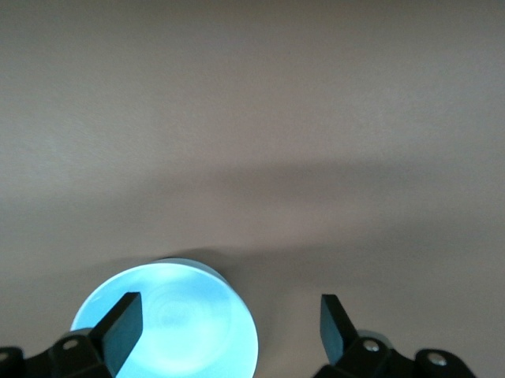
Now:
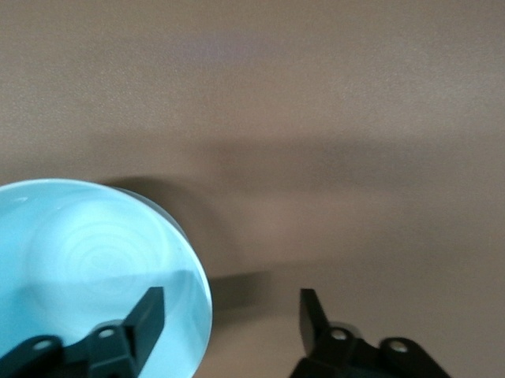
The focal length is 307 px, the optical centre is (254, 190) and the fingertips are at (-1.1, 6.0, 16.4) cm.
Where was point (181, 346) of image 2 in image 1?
[239, 359]
